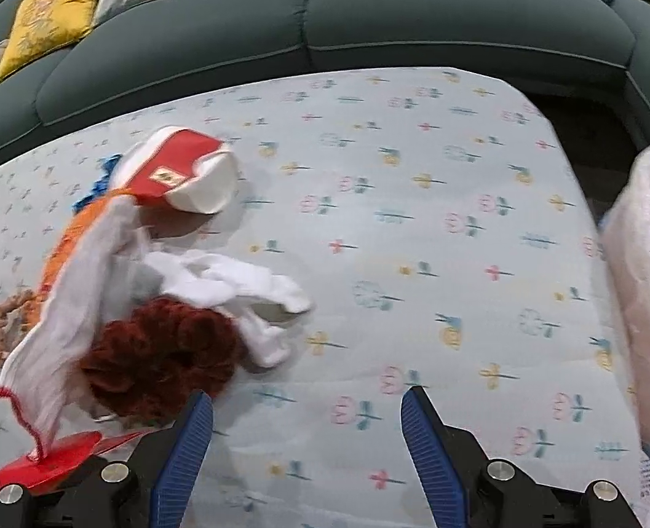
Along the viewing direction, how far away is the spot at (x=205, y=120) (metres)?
About 0.342 metres.

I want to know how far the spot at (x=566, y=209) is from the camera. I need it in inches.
About 9.1 inches.

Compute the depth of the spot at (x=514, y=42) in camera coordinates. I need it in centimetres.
About 57.7 centimetres.

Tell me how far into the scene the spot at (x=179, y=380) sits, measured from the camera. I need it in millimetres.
About 183 millimetres.

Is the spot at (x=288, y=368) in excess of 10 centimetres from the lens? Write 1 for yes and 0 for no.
1

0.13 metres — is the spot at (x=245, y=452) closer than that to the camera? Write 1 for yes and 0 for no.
0

